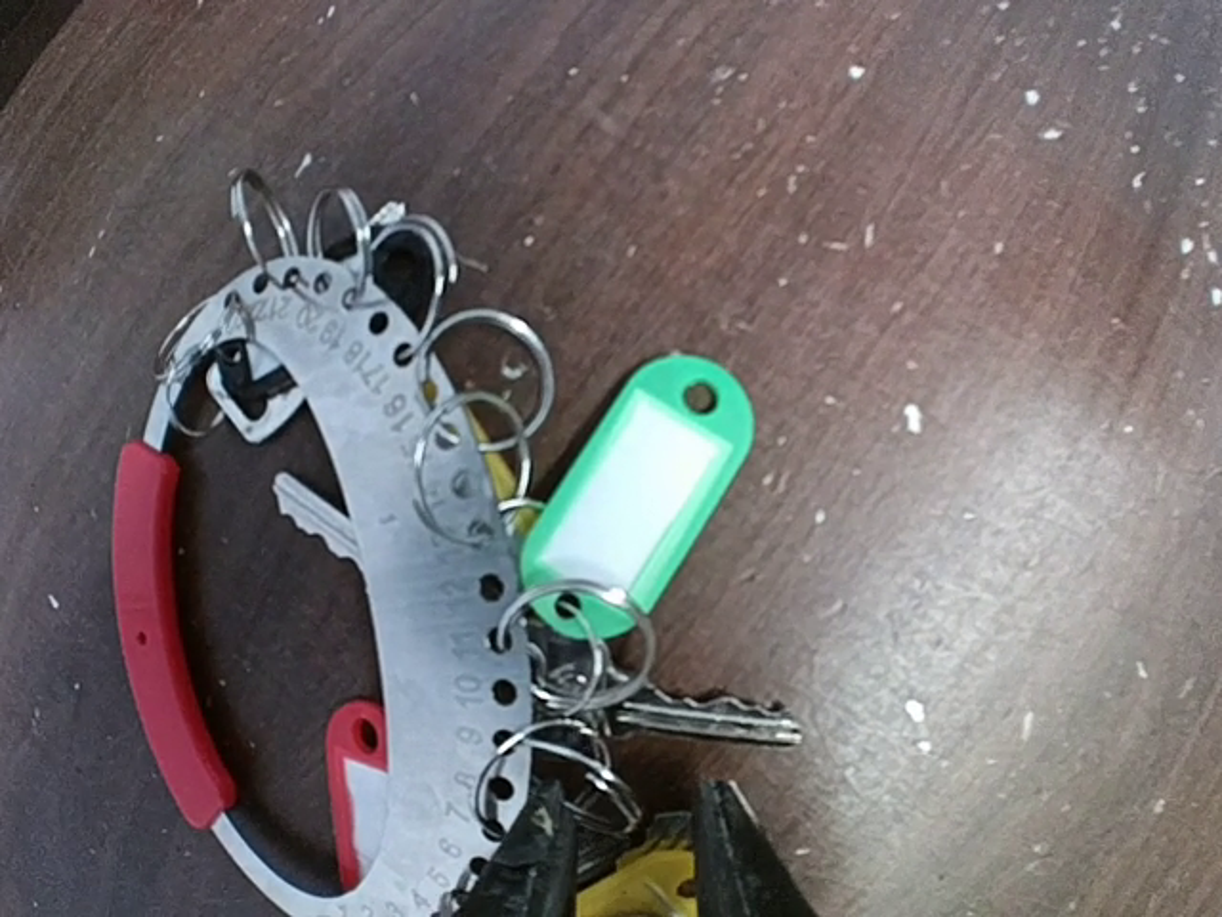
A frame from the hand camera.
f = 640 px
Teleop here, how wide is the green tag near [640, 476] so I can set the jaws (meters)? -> 0.023 meters, roughly.
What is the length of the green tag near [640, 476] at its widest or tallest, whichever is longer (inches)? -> I'd say 1.6 inches.
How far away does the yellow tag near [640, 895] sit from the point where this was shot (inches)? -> 3.8 inches.
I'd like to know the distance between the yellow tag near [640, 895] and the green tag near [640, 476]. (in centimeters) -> Close to 7.4 centimeters.
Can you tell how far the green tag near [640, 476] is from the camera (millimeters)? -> The green tag near [640, 476] sits about 99 millimeters away.
